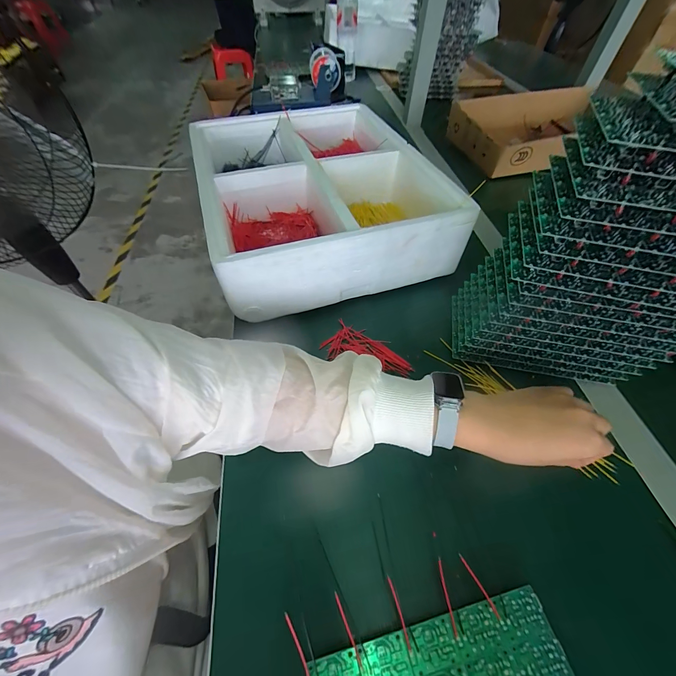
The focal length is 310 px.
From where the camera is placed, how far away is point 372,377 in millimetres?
259

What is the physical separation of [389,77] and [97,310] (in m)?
1.263

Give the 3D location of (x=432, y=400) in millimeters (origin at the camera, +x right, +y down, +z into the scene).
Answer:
(79, 52, 259)

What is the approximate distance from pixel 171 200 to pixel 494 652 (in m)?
2.318

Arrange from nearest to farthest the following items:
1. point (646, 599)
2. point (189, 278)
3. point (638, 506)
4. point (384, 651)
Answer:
point (384, 651), point (646, 599), point (638, 506), point (189, 278)

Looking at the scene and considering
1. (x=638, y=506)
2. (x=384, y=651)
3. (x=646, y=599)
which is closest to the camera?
(x=384, y=651)

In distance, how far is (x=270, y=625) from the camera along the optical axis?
0.239 metres

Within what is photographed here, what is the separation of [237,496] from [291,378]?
118 millimetres

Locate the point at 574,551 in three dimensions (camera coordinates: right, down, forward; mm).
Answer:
(206, 186, 269)

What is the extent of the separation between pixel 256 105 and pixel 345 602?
96.1cm

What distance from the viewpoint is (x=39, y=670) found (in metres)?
0.177

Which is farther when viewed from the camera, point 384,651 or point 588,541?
point 588,541

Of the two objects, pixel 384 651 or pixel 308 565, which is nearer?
pixel 384 651

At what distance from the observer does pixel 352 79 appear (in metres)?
1.043

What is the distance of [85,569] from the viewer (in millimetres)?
181

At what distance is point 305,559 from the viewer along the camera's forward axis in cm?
26.3

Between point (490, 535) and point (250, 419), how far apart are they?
23.5 centimetres

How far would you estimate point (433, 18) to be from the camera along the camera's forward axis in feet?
2.011

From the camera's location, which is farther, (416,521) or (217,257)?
(217,257)

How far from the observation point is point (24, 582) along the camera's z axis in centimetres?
15.2

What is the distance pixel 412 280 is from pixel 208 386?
0.312 metres

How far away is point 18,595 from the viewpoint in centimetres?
15.3

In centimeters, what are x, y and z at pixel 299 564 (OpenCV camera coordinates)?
(-3.3, 19.1, 26.1)
